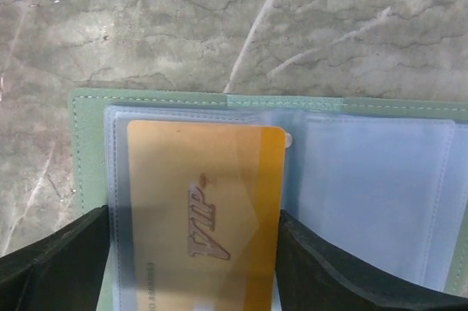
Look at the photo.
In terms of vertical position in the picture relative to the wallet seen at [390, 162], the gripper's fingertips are further down.
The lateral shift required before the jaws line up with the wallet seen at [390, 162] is 3 inches to the right.
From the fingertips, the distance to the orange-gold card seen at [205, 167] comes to 1 inch.
